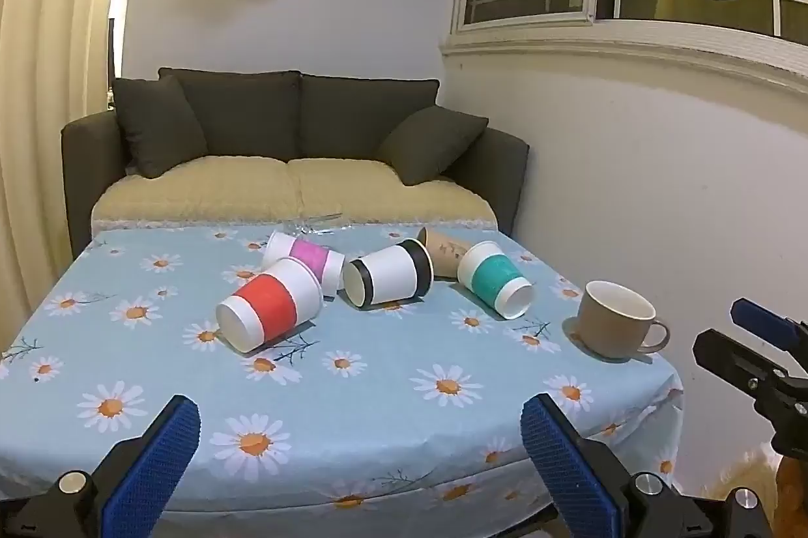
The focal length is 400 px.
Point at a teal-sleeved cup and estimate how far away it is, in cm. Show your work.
Position in the image: (489, 273)
Endpoints: (467, 252), (526, 311)
Size in the image = √((526 − 467)² + (311 − 252)²) = 83 px
Real size ≈ 11.0 cm
Depth = focal length × real size ÷ size in the image = 400 × 11.0 ÷ 83 = 53.0 cm
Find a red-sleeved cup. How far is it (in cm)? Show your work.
Position in the image: (279, 299)
Endpoints: (220, 330), (316, 278)
Size in the image = √((316 − 220)² + (330 − 278)²) = 109 px
Real size ≈ 10.9 cm
Depth = focal length × real size ÷ size in the image = 400 × 10.9 ÷ 109 = 40.0 cm
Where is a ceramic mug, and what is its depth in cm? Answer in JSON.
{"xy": [616, 317], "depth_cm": 39.3}
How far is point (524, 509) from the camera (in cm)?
42.4
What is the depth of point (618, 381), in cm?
38.5
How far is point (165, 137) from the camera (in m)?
1.045
